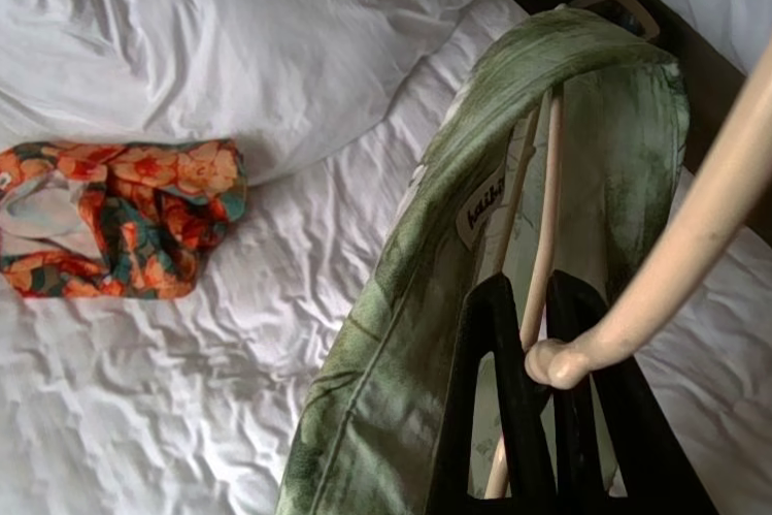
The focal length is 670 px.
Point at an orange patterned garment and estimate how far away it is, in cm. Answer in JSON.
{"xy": [96, 217], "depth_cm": 92.9}
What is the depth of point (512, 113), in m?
0.168
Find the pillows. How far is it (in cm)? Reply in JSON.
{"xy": [154, 37], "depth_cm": 93.6}
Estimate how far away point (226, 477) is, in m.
0.858
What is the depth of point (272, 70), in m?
1.002
